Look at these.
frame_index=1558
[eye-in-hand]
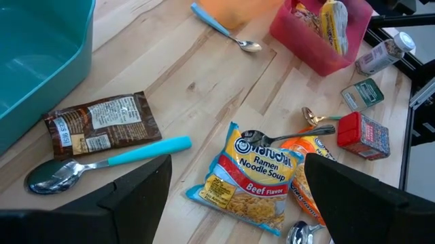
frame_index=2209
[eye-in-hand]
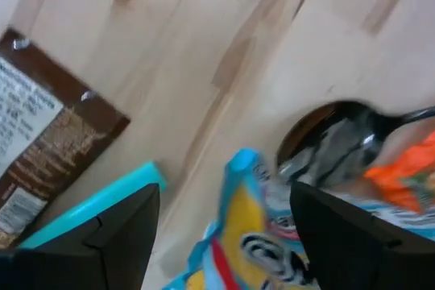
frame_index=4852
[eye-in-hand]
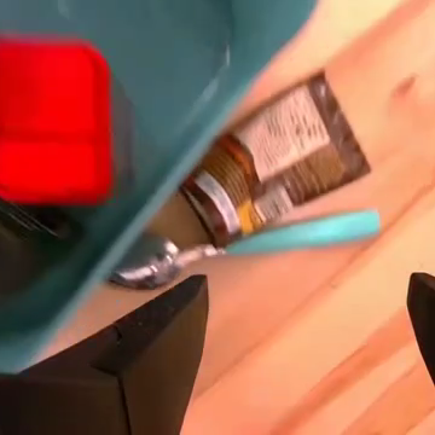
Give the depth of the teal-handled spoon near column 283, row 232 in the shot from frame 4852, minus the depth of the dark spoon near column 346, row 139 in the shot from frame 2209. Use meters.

0.128

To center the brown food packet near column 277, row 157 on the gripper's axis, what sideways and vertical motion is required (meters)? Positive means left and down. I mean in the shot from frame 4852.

(0.009, -0.007)

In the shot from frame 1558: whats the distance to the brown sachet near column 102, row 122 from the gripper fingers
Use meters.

0.229

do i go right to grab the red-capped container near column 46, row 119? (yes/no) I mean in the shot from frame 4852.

No.

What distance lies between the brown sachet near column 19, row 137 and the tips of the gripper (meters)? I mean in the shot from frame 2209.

0.120

